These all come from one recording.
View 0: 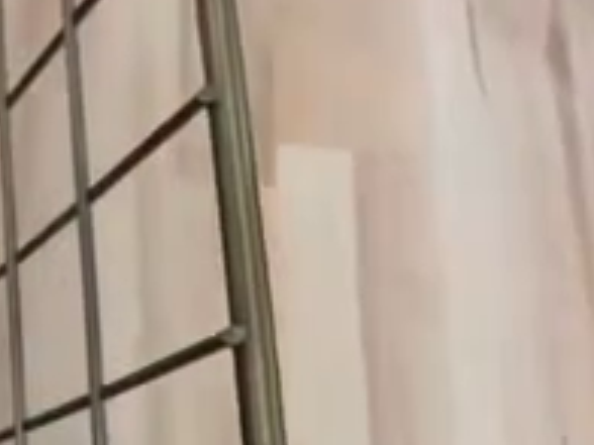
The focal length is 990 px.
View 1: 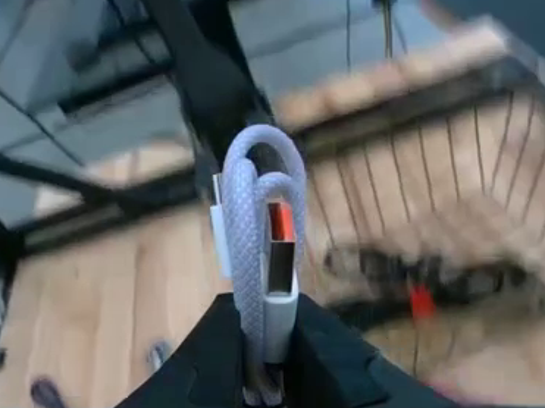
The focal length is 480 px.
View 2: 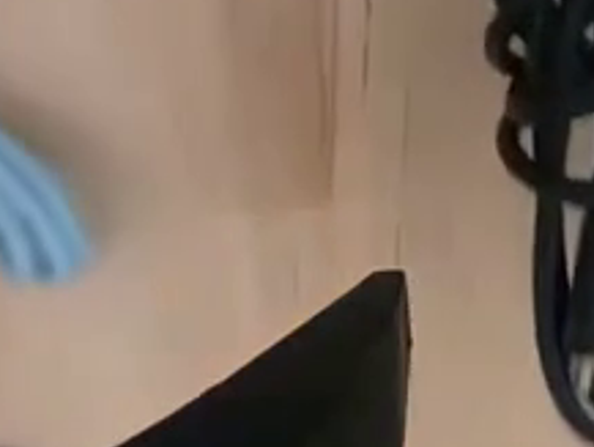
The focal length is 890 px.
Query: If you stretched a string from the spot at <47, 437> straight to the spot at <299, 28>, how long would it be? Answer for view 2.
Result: I'd say 0.11 m.
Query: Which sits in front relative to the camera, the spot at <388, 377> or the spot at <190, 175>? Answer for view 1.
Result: The spot at <388, 377> is closer.
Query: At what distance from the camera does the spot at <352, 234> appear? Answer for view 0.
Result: It's 0.27 m away.
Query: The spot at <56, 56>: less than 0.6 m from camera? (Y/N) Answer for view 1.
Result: N
